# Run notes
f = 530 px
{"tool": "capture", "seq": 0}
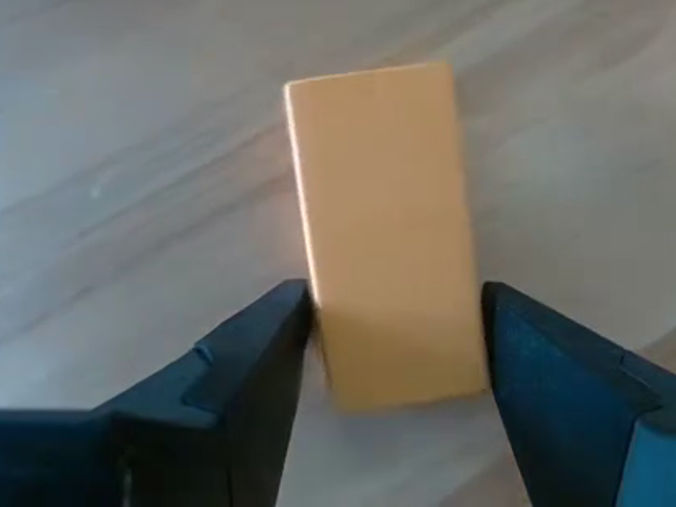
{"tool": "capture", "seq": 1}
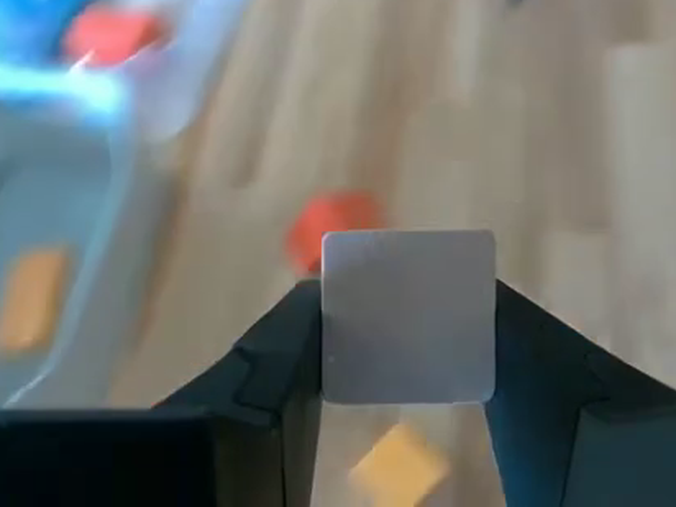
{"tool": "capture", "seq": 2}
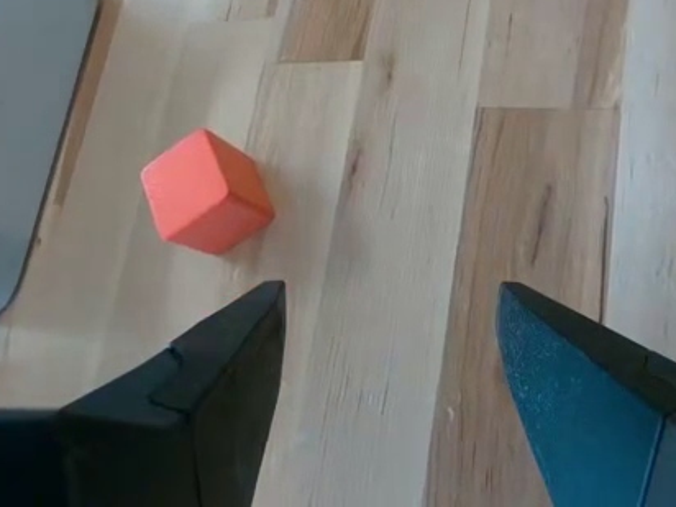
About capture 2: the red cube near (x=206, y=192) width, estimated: 43 millimetres
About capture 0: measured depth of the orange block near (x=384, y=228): 95 millimetres
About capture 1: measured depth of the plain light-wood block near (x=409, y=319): 87 millimetres
